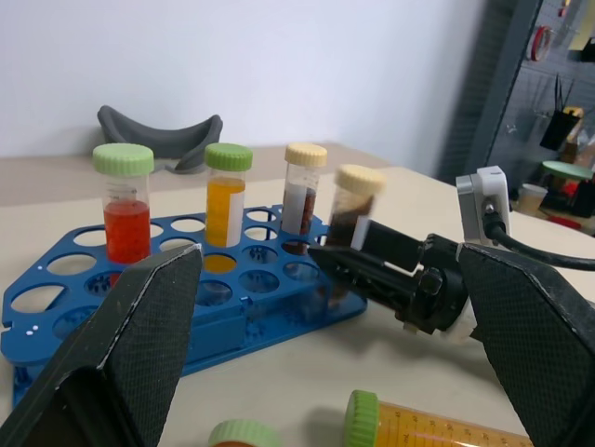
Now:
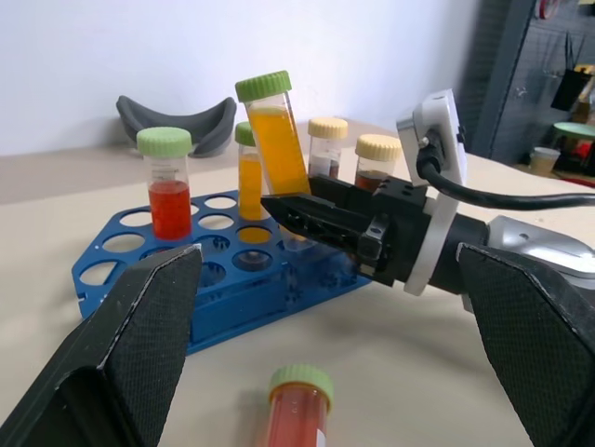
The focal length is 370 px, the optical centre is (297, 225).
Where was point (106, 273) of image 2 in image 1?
[51, 297]
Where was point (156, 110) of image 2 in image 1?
[141, 122]
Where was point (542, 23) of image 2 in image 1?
[533, 65]
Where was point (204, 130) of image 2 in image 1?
[188, 146]
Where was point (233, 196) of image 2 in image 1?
[202, 220]
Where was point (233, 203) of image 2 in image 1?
[202, 227]
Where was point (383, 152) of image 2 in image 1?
[362, 184]
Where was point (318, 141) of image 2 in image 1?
[295, 168]
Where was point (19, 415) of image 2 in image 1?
on the gripper
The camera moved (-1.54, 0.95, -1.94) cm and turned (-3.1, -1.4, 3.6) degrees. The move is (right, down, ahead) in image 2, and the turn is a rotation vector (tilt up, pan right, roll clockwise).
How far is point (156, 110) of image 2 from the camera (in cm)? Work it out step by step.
Match in image 1: (141, 122)
Lens distortion: small
Without the rotation = (141, 122) rotated by (3.1, 1.4, -3.6) degrees = (142, 111)
Parallax in x = 142 − 156 = -14 px
Pixels from centre = 142 − 297 = -155 px
Depth = (focal length × move right − pixels from centre × move ahead) / parallax = (370 × (-1.54) − (-155) × (-1.94)) / (-14) = (-569.8 − 300.7) / (-14) = -870.5 / (-14) = 62.2 cm
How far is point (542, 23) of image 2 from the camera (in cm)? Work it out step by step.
Match in image 1: (533, 65)
Lens distortion: small
Without the rotation = (533, 65) rotated by (3.1, 1.4, -3.6) degrees = (541, 22)
Parallax in x = 541 − 542 = -1 px, too small to triangulate
Depth by eye ≈ 111.4 cm
